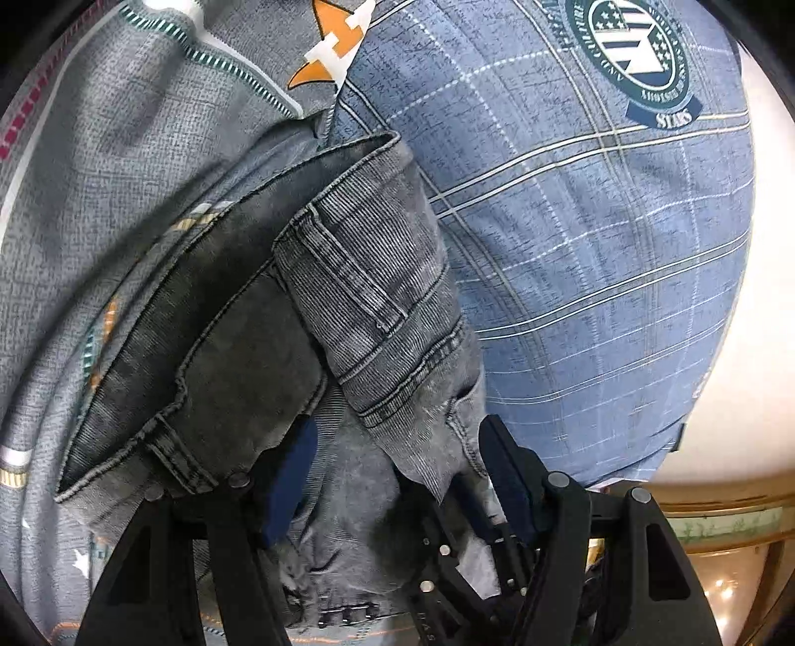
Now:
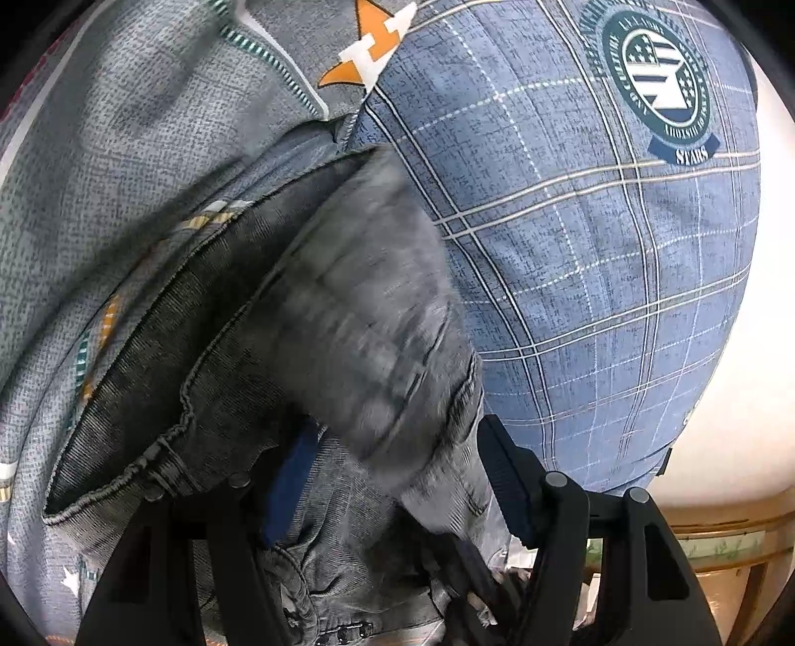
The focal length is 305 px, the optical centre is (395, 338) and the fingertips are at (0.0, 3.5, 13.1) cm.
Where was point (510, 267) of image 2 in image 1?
[496, 243]
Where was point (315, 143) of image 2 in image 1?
[294, 141]
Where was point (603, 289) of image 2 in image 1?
[596, 260]
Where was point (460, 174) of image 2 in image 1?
[436, 156]
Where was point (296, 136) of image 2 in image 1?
[274, 137]
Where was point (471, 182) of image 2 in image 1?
[448, 163]
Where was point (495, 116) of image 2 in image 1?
[464, 96]
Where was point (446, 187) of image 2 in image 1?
[424, 170]
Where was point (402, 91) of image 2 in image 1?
[372, 83]
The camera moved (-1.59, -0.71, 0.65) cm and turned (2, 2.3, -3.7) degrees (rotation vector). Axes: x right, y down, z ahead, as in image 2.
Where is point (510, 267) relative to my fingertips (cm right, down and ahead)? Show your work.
Same point in image 1: (496, 243)
Lens distortion: small
Without the rotation = (496, 243) rotated by (-2, -2.3, 3.7) degrees = (487, 262)
Shift in x = 487 − 510 = -23 px
Pixels from centre = 487 − 395 = 92 px
Depth = (focal length × move right − pixels from centre × move ahead) ÷ shift = (305 × (-1.59) − 92 × 0.65) ÷ (-23) = (-484.95 − 59.8) ÷ (-23) = -544.75 ÷ (-23) = 23.7 cm
Right of the camera ≈ 9.6 cm
Down from the camera ≈ -6.0 cm
Offset = (right, down, depth) − fingertips = (9.6, -6.0, 23.7) − (0.0, 3.5, 13.1) = (9.6, -9.5, 10.6) cm
Between the fingers? no
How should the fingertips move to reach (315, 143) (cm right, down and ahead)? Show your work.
Same point in image 1: (294, 141)
Lens distortion: too large to triangulate
Depth by eye ≈ 16.3 cm
Right of the camera ≈ -5.2 cm
Down from the camera ≈ -12.6 cm
Offset = (right, down, depth) − fingertips = (-5.2, -12.6, 16.3) − (0.0, 3.5, 13.1) = (-5.2, -16.1, 3.2) cm
Between the fingers? no
